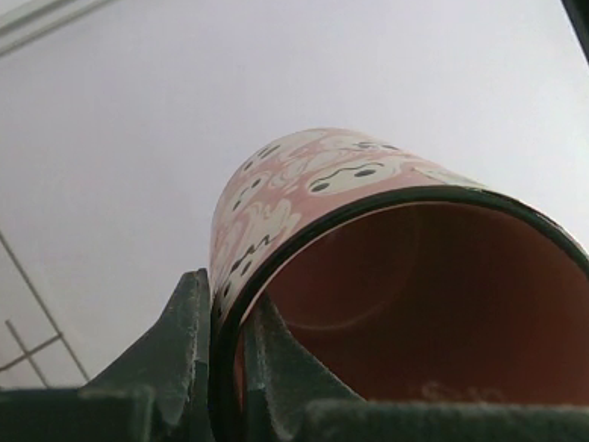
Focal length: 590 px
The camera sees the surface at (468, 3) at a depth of 72.4 centimeters.
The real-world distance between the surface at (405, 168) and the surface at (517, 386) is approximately 6.6 centimeters.
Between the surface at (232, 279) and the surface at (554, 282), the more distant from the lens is the surface at (554, 282).
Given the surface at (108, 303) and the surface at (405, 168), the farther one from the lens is the surface at (108, 303).
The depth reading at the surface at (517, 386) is 15.5 centimeters.
